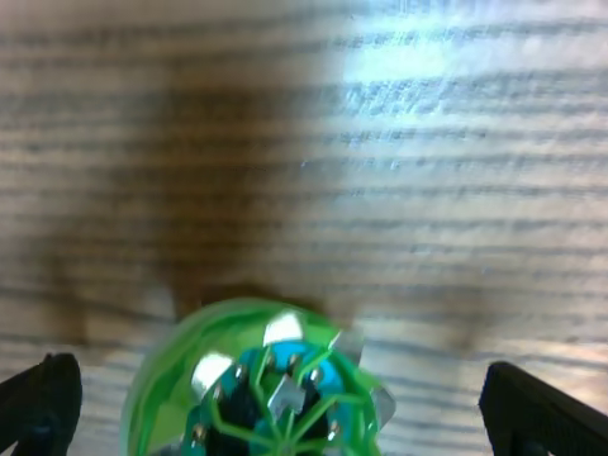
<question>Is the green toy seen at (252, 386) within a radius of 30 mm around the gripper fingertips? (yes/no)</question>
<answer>yes</answer>
